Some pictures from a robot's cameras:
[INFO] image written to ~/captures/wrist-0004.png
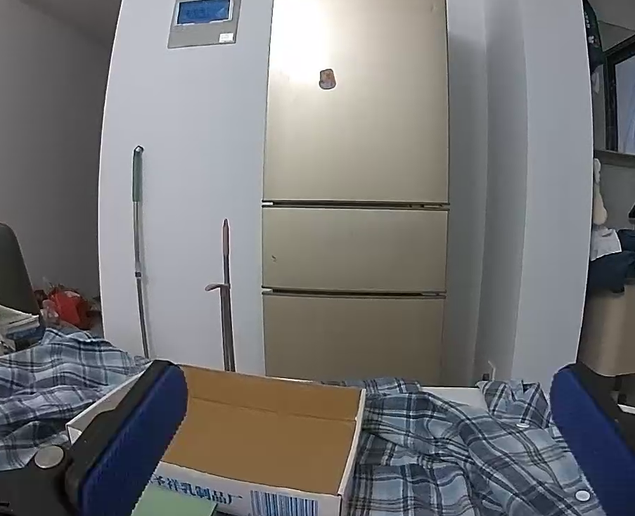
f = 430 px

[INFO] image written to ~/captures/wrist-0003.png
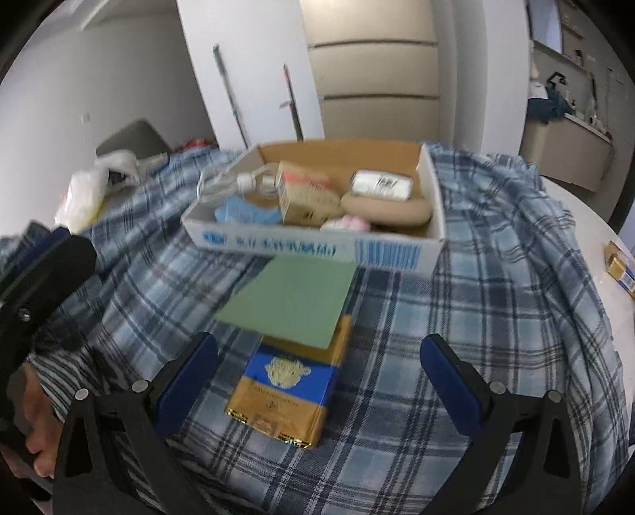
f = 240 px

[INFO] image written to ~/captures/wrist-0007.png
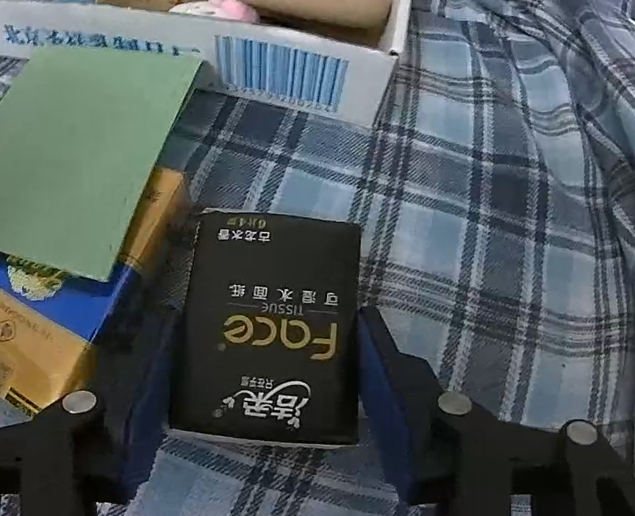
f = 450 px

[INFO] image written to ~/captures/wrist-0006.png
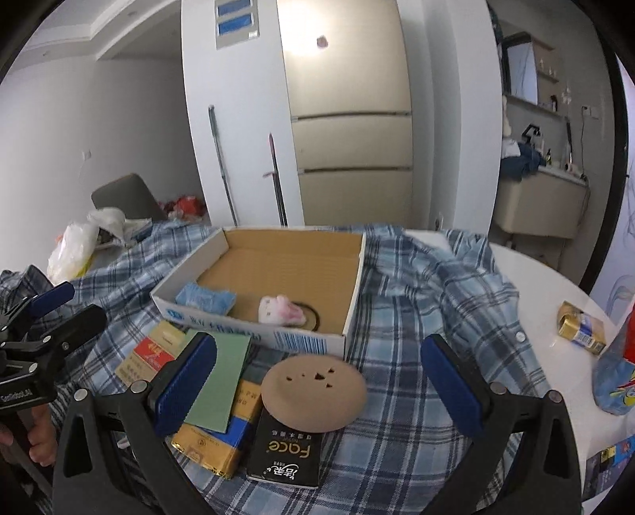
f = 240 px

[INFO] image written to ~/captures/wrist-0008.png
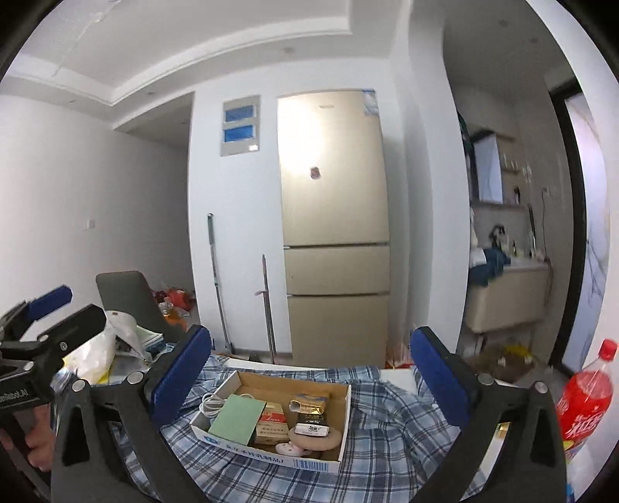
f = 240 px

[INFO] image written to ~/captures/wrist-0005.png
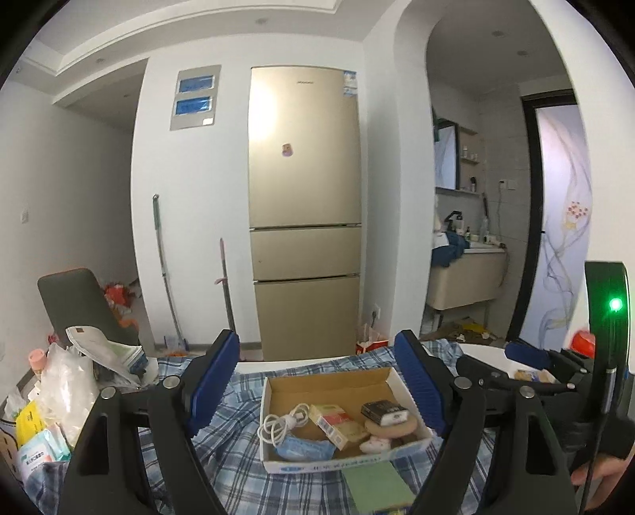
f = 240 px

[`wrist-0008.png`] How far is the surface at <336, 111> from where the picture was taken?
1.03 m.

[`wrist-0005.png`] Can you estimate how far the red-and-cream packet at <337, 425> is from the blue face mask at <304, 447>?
It comes to 0.06 m.

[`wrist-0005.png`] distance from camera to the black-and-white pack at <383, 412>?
I'd say 0.30 m.

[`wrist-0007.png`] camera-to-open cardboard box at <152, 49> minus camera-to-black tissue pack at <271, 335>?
0.04 m, approximately.

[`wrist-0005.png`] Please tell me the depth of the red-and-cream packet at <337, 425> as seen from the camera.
That's 0.30 m.

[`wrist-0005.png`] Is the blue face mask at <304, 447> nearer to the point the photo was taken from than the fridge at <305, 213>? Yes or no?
yes

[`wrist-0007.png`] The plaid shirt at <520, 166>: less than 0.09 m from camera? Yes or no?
no

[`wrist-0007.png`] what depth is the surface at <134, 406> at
About 0.08 m from the camera.

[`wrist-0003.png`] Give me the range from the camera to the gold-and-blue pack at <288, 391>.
0.12 m from the camera.

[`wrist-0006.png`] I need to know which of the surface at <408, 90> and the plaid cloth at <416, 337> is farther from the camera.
Looks like the surface at <408, 90>.

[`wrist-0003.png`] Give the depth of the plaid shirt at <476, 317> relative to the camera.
The camera is 0.15 m from the plaid shirt at <476, 317>.

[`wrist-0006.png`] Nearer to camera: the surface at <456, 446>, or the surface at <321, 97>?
The surface at <456, 446> is closest.

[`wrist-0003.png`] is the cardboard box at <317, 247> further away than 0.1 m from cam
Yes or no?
yes

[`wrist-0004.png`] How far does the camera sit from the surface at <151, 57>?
Close to 1.71 m.

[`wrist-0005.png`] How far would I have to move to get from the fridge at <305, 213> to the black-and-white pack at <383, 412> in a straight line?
Best guess: 0.92 m.

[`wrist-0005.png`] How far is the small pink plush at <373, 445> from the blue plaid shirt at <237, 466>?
My estimate is 0.20 m.

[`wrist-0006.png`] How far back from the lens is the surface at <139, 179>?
Somewhere near 0.87 m.

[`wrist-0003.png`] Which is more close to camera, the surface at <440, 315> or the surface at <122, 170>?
The closer one is the surface at <440, 315>.

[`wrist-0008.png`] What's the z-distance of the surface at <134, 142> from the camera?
Somewhere near 2.23 m.

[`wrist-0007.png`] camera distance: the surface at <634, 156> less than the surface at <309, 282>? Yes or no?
no

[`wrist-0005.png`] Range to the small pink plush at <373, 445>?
It's roughly 0.27 m from the lens.

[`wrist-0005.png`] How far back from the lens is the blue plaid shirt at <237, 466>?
The depth is 0.24 m.

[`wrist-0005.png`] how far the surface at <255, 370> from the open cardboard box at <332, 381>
Approximately 0.17 m.

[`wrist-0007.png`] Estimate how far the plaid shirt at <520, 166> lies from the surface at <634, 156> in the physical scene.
Just about 0.06 m.

